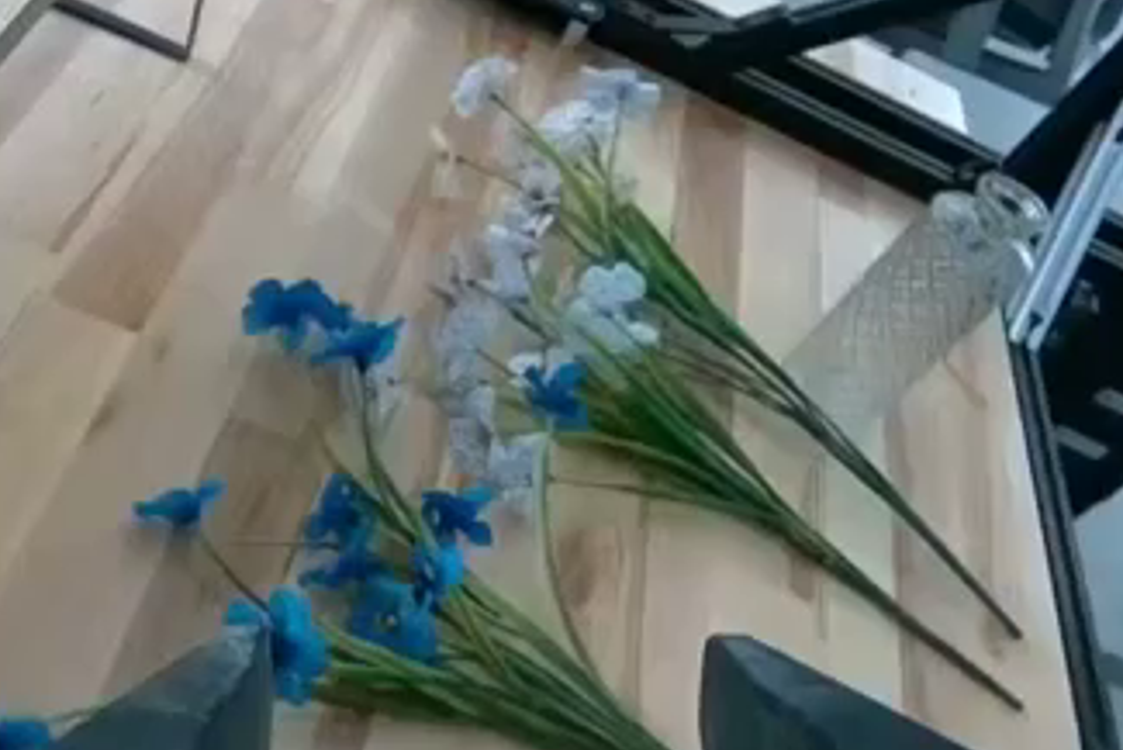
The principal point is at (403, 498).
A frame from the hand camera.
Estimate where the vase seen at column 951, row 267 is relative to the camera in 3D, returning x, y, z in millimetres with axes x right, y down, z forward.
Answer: 241, -100, 486
